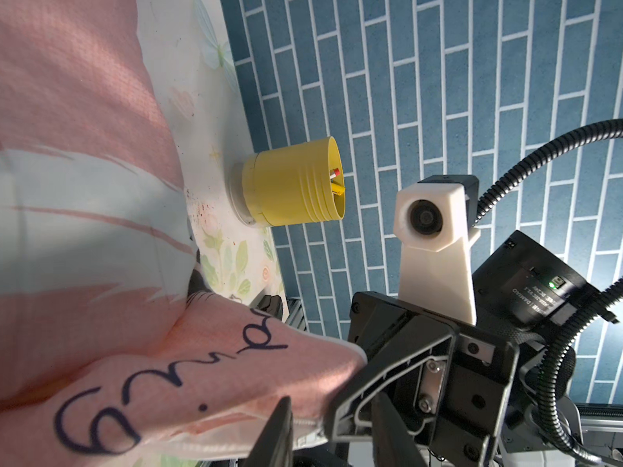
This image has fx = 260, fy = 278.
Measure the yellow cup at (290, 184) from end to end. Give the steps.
Real size ~ 16.0 cm
Endpoints: (243, 193), (343, 176)
Size in pixels = sqrt((343 - 243)**2 + (193 - 176)**2) = 101 px
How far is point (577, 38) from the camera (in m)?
0.383
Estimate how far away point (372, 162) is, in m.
0.490
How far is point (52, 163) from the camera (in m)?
0.099
